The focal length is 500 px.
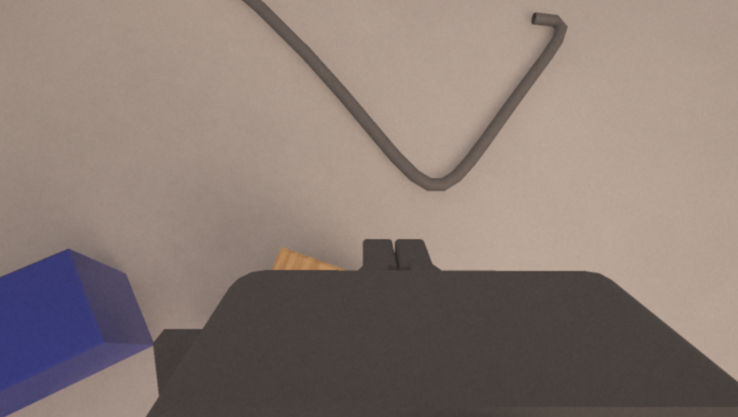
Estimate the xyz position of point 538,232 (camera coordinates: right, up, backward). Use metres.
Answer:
(0.082, -0.011, -0.242)

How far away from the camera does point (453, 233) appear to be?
236 mm

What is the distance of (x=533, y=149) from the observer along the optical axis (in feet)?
0.833

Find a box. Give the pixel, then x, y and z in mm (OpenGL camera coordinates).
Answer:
(54, 329), at (-96, -37, -152)

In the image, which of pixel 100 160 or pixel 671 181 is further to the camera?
pixel 671 181

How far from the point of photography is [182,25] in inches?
9.77

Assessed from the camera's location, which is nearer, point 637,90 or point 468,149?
point 468,149

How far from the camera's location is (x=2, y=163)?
0.218 metres

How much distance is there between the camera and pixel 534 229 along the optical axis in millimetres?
242

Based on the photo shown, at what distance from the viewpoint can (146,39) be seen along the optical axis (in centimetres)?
24.4

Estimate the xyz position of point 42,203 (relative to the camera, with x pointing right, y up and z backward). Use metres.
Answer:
(-0.142, 0.002, -0.216)

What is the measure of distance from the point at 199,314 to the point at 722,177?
271 mm

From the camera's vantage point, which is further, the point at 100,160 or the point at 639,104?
the point at 639,104

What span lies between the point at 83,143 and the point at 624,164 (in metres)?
0.265

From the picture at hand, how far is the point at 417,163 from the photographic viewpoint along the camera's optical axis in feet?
0.799

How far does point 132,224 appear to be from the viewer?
0.716 ft

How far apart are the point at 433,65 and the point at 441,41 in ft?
0.053

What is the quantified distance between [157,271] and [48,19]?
5.40 inches
